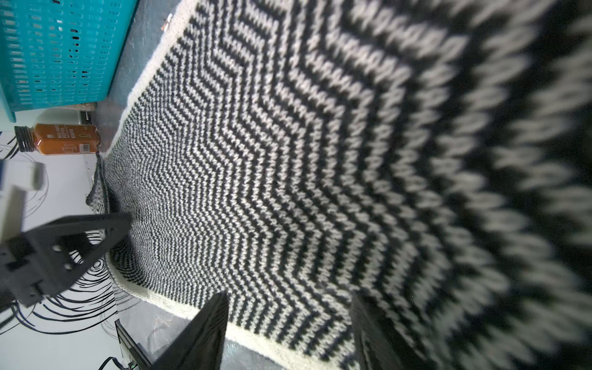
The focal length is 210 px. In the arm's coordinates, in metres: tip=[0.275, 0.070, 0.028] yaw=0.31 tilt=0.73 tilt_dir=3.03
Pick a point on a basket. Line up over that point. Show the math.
Basket: pixel (62, 39)
Going straight down, the gripper lands at: (314, 281)
Gap right in the picture ≈ -0.271 m
Gap up in the picture ≈ 0.160 m
Picture right, in the arm's axes = (cos(yaw), sin(yaw)) = (cos(0.31), sin(0.31)) = (0.952, 0.305)
Picture up, in the arm's axes = (-sin(yaw), cos(yaw)) = (-0.305, 0.952)
Move = gap right * picture right + gap up * picture up = -0.271 * (0.952, 0.305) + 0.160 * (-0.305, 0.952) = (-0.307, 0.070) m
New position = tip + move = (0.275, 0.070) + (-0.307, 0.070) = (-0.032, 0.140) m
Length of the move = sqrt((-0.307)^2 + 0.070^2) = 0.315 m
Lined up before the move (within 0.02 m)? 0.315 >= 0.02, so no
